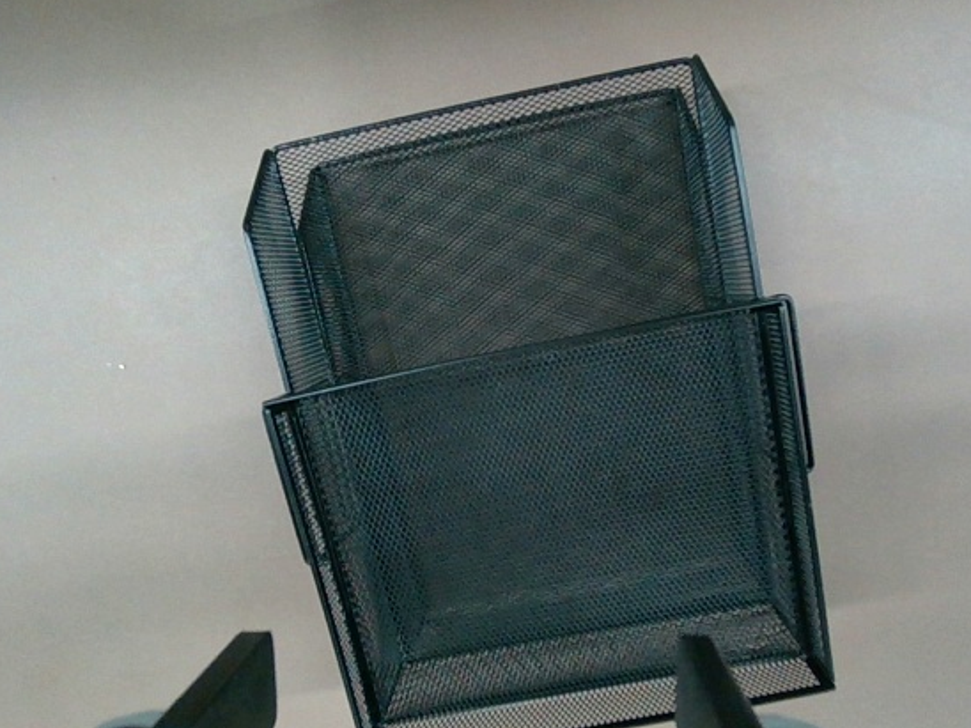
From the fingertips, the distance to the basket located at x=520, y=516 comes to thirty-two centimetres.
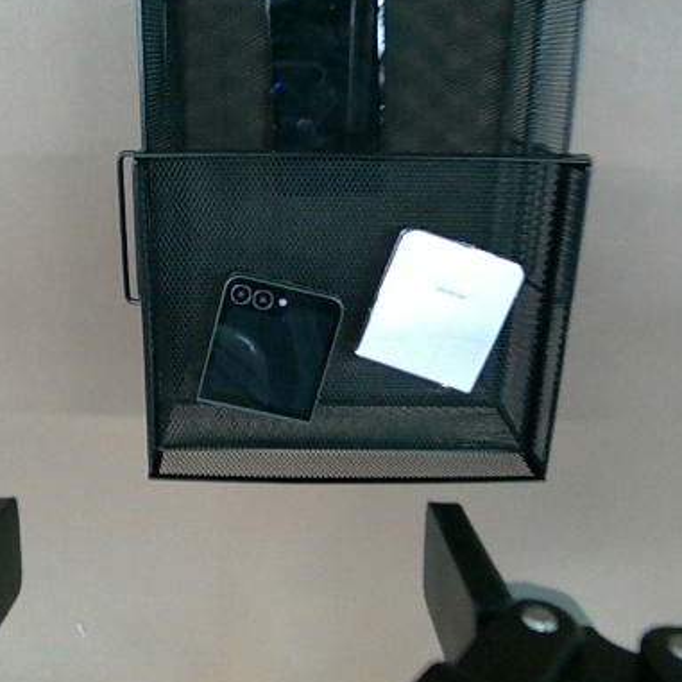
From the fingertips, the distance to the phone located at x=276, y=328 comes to twenty-four centimetres.
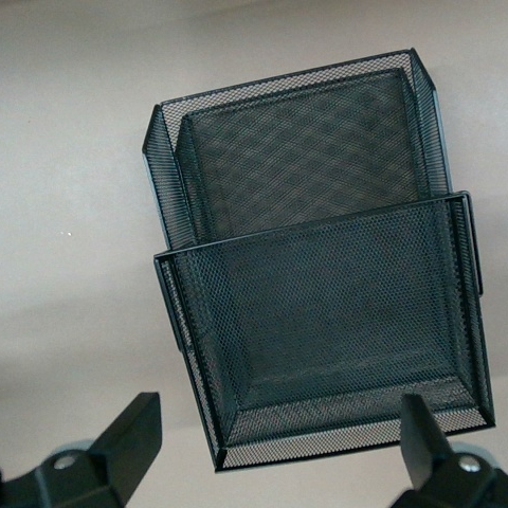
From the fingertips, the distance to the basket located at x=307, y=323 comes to thirty-two centimetres.
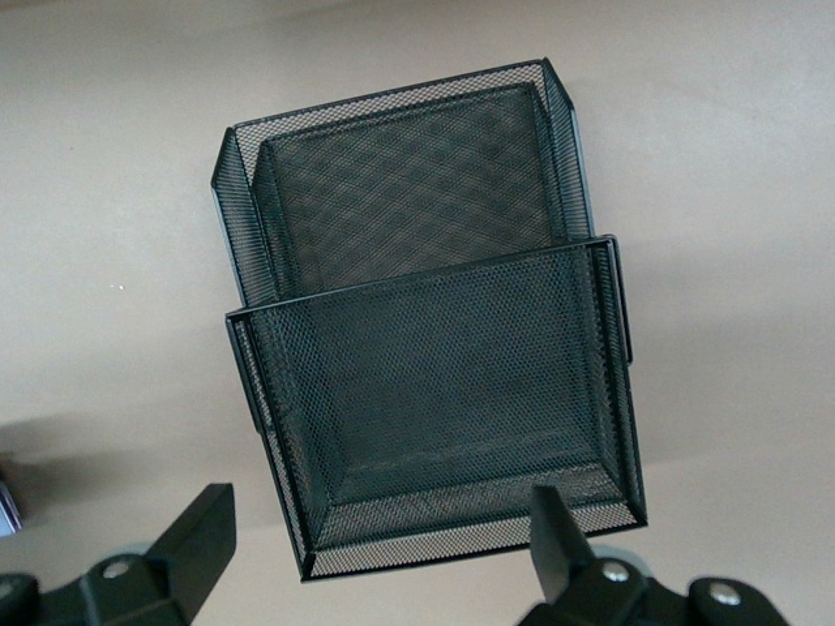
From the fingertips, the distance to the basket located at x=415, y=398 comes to thirty-two centimetres.
